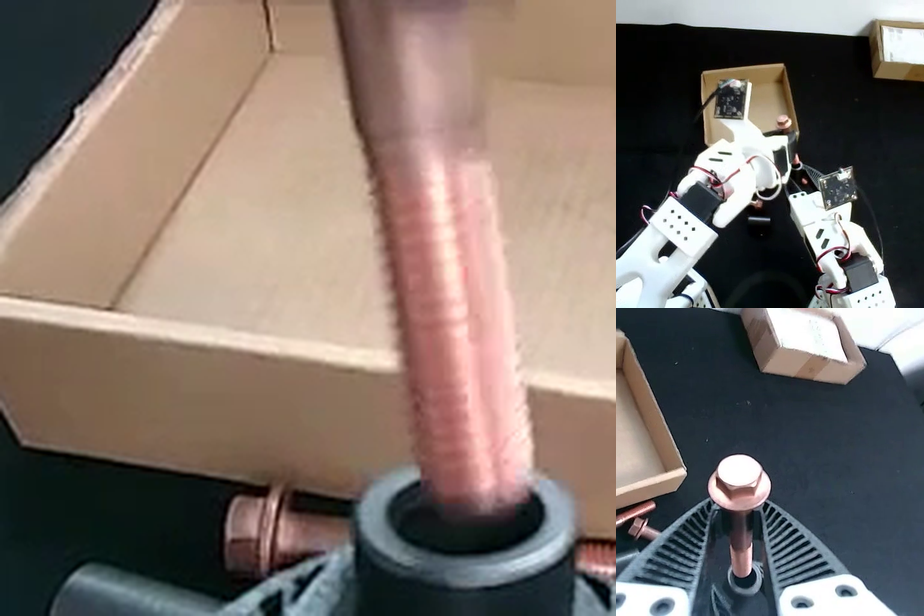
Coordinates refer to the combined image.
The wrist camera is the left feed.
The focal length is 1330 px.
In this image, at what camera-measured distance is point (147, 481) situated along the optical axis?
0.279 metres

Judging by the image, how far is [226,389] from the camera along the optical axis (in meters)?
0.248

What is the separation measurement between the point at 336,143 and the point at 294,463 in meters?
0.119

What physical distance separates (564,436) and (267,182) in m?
0.134

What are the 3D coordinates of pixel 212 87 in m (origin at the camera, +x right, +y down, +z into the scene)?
(-0.023, -0.055, 0.347)

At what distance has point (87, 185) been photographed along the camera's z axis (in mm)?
303

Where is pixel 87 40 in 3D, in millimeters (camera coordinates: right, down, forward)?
(-61, -75, 401)

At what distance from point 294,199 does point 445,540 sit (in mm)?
219

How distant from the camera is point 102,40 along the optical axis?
1.312 ft

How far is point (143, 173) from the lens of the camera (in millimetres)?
323

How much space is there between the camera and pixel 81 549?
268 mm

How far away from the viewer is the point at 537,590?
0.113 m

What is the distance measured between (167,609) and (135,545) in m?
0.032

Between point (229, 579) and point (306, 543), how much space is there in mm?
18

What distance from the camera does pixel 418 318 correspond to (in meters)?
0.114

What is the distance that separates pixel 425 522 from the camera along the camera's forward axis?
0.405 ft

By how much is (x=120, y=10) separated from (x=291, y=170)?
0.322ft

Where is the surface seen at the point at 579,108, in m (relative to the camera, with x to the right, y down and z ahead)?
(0.071, -0.053, 0.349)

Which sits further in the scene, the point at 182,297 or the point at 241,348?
the point at 182,297
